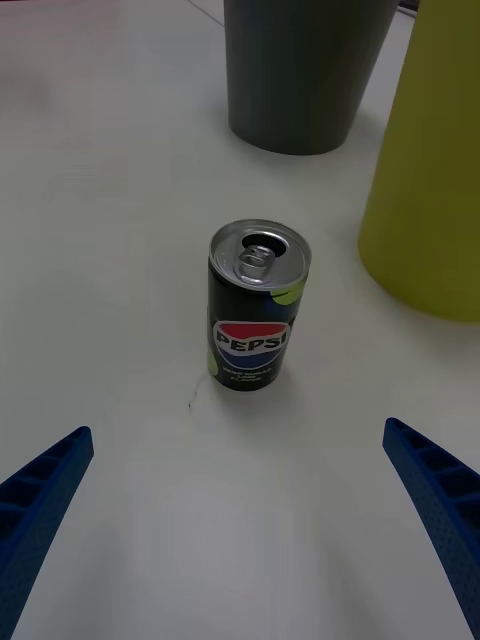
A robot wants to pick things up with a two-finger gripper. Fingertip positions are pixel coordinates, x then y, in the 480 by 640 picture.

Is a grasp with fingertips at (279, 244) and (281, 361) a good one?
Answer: Yes

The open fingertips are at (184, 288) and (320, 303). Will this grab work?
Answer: Yes

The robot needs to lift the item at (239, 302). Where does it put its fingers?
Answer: [[187, 281], [318, 304]]

